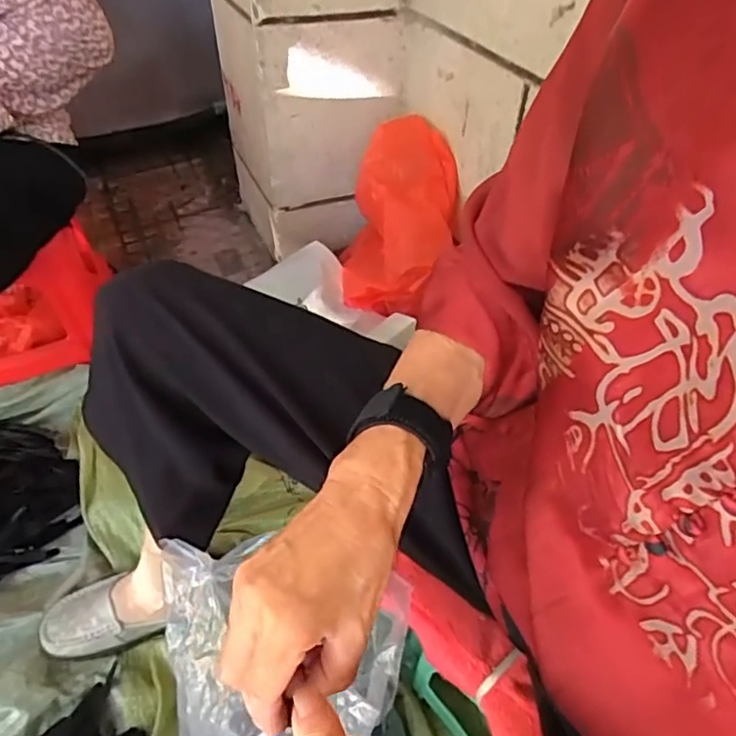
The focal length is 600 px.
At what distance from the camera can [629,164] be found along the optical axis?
23.0cm

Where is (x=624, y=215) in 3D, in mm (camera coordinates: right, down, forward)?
(105, -63, 244)

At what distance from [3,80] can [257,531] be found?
0.560m

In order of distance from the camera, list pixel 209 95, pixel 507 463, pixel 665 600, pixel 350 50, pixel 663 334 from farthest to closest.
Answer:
pixel 209 95 > pixel 350 50 > pixel 507 463 > pixel 665 600 > pixel 663 334

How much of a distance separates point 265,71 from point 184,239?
438 mm

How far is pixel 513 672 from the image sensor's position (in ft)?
1.438

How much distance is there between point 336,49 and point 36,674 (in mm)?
878

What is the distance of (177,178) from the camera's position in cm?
136.5

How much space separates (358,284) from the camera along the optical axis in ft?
2.750

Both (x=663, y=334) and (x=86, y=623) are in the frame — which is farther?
(x=86, y=623)

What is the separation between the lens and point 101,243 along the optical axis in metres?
1.202

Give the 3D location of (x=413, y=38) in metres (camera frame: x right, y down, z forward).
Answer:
(0.067, -0.489, 0.877)

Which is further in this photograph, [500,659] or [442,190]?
[442,190]

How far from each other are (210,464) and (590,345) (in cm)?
35.9

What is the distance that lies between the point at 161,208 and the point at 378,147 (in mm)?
601

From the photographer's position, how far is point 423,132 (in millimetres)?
907

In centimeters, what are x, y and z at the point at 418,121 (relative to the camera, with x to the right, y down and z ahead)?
(7.8, -38.2, 91.8)

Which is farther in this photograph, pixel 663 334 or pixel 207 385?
pixel 207 385

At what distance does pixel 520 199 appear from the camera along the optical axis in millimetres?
323

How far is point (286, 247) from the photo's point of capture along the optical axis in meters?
1.069

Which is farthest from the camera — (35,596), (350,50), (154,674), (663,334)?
(350,50)

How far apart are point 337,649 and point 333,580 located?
0.128 ft

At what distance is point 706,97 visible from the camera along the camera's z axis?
8.06 inches
